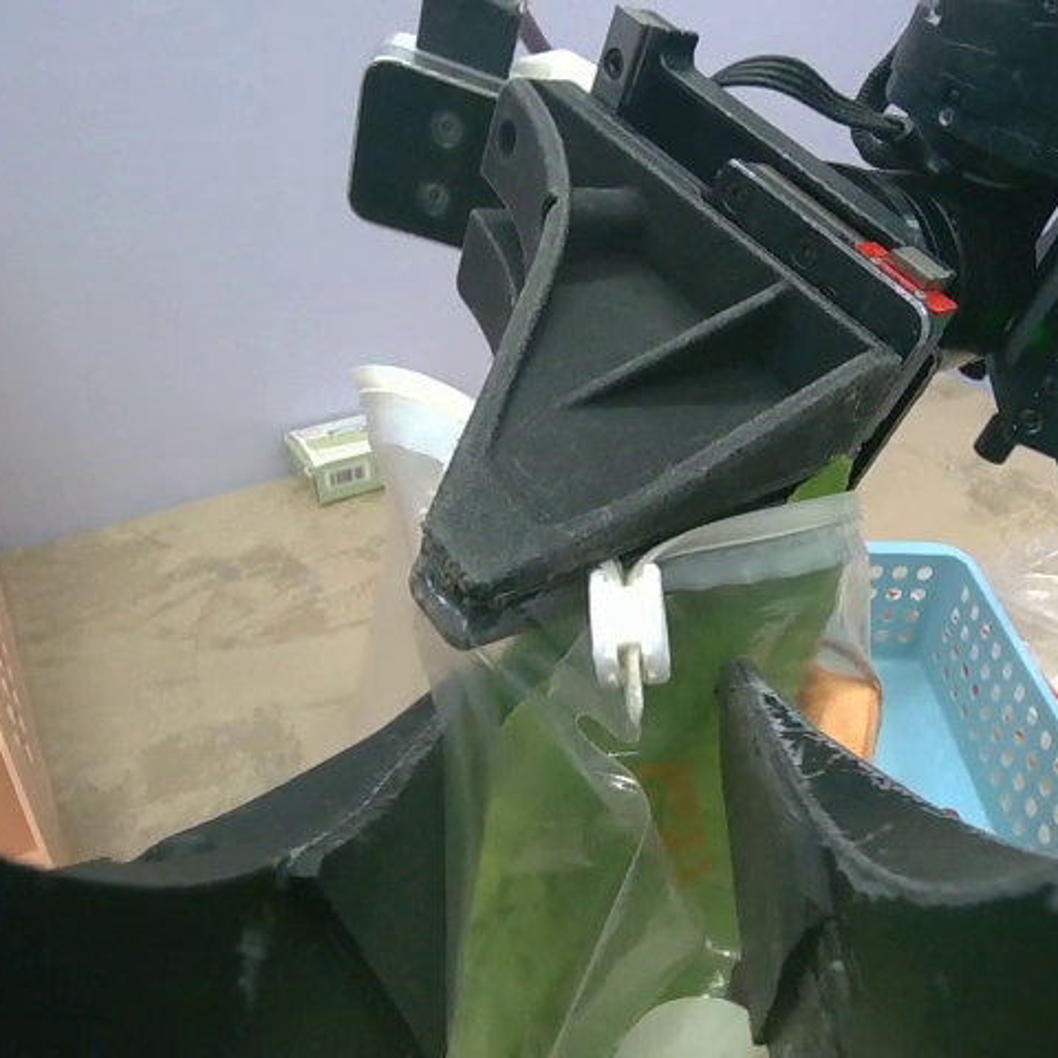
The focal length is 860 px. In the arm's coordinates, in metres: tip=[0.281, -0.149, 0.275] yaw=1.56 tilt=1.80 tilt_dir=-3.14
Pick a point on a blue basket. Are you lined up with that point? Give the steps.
Blue basket: pixel (981, 739)
Going straight down, the gripper lands at: (605, 680)
Error right in the image ≈ 0.207 m
Error up in the image ≈ 0.204 m (measured parallel to the ground, though from here the point appears below the landing spot)
Image right, in the arm's axes = (cos(yaw), sin(yaw)) = (cos(1.56), sin(1.56)) = (0.011, 1.000)
Image up, in the arm's axes = (-sin(yaw), cos(yaw)) = (-1.000, 0.011)
Move = error right · image right + error up · image up = 0.207 · (0.011, 1.000) + 0.204 · (-1.000, 0.011) = (-0.202, 0.209) m
New position = tip + move = (0.281, -0.149) + (-0.202, 0.209) = (0.079, 0.060) m
Distance to move = √((-0.202)² + 0.209²) = 0.291 m
Lined up (within 0.02 m)? 0.291 ≥ 0.02, so no
